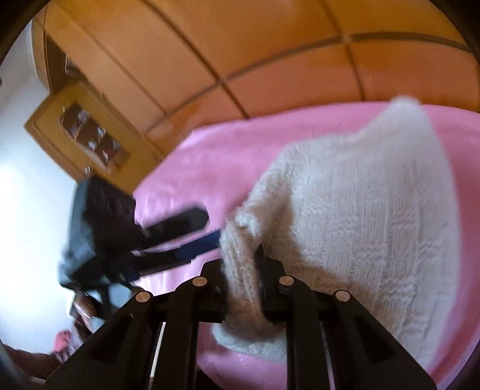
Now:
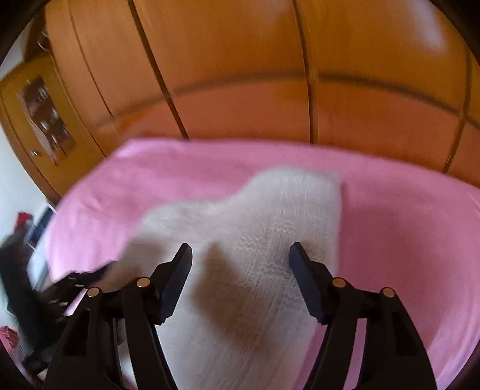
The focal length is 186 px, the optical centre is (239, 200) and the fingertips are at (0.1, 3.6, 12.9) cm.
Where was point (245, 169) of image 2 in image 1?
[314, 128]
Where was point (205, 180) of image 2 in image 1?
[280, 144]
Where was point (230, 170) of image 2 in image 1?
[302, 132]
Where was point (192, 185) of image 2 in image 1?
[270, 150]
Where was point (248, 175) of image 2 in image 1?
[320, 132]
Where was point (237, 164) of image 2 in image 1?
[305, 126]
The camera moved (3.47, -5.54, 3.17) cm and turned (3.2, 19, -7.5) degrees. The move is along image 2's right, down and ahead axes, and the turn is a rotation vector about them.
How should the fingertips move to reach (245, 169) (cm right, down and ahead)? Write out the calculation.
Same point in image 1: (314, 128)
Lens distortion: too large to triangulate
Depth by eye ≈ 35.9 cm
Right of the camera ≈ 1.1 cm
Down from the camera ≈ -6.2 cm
Offset = (right, down, depth) − fingertips = (1.1, -6.2, 35.9) − (0.1, 3.6, 12.9) = (1.0, -9.8, 23.0) cm
Between the fingers? no
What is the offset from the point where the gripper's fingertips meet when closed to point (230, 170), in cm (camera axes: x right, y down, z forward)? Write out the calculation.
Same point in image 1: (302, 132)
Lens distortion: too large to triangulate
Depth by eye ≈ 36.4 cm
Right of the camera = (x − centre x) × depth ÷ focal length = (230 − 239) × 36.4 ÷ 186 = -1.8 cm
Down from the camera = (y − centre y) × depth ÷ focal length = (170 − 200) × 36.4 ÷ 186 = -5.9 cm
Offset = (right, down, depth) − fingertips = (-1.8, -5.9, 36.4) − (0.1, 3.6, 12.9) = (-1.9, -9.5, 23.5) cm
Between the fingers? no
